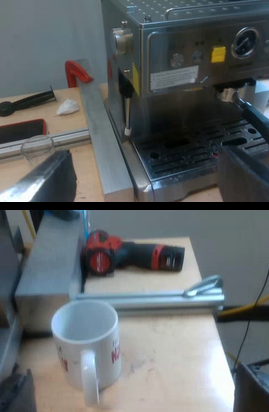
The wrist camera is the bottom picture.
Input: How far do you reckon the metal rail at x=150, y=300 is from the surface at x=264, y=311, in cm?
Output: It comes to 115.6 cm.
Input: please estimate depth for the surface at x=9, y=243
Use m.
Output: The depth is 0.492 m.
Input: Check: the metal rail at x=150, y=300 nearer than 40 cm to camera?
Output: no
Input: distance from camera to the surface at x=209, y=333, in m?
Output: 0.526 m from the camera.
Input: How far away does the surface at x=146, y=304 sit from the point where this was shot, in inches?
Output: 21.5 in.
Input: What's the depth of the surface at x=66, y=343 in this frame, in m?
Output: That's 0.391 m.
